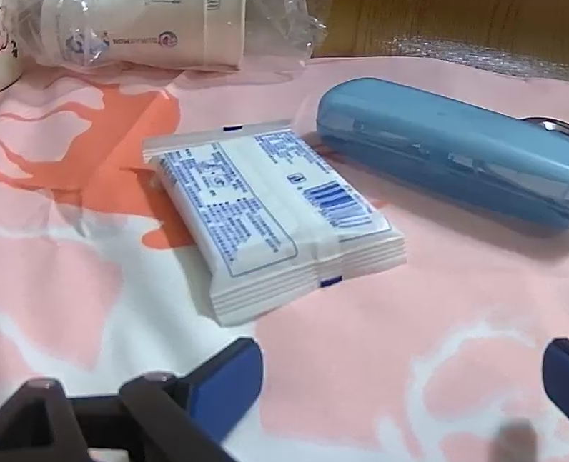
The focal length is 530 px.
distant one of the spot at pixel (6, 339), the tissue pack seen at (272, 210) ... tissue pack seen at (272, 210)
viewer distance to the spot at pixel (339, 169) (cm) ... 26
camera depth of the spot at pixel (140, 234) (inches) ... 8
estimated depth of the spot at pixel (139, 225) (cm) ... 21
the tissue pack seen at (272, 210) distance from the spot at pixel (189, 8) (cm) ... 20
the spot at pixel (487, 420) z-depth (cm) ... 14
